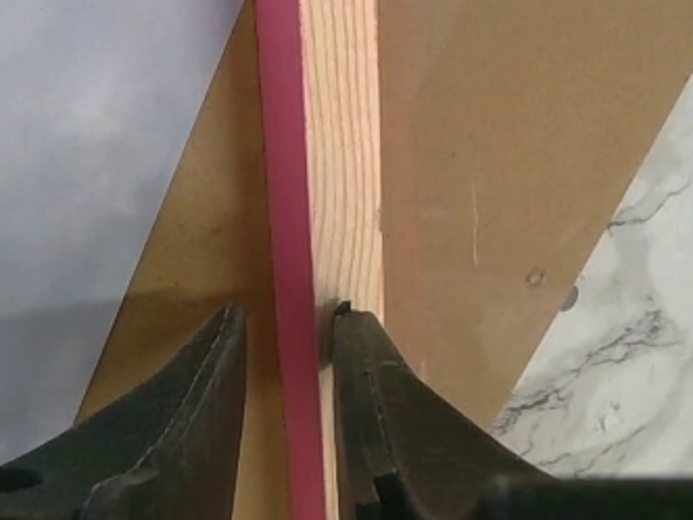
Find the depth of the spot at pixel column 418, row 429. 9.0 centimetres.
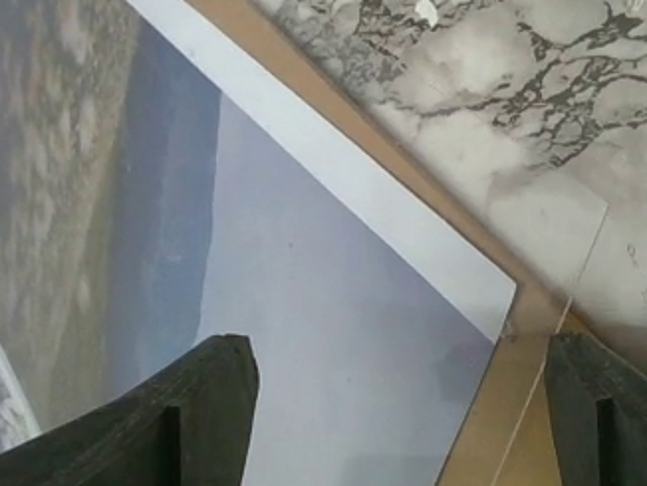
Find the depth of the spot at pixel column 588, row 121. 14.4 centimetres.
